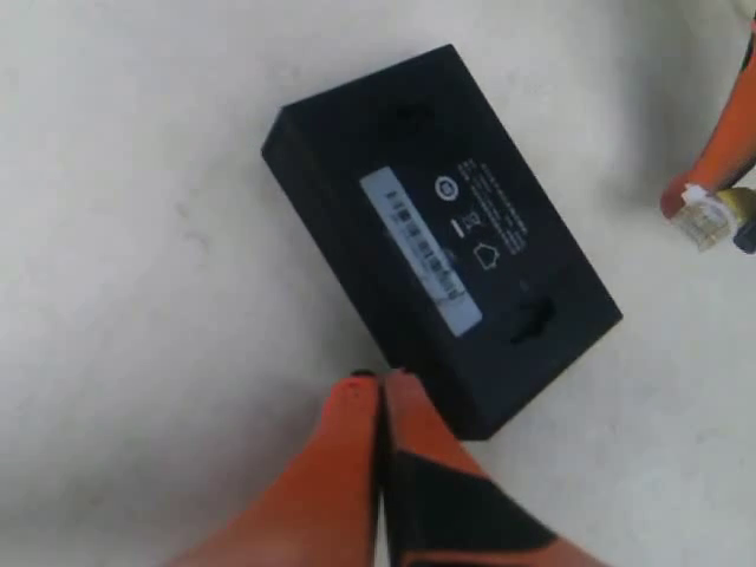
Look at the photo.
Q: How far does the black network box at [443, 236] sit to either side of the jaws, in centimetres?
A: right 1.3 centimetres
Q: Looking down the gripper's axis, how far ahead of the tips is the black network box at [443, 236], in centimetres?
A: 2.2 centimetres
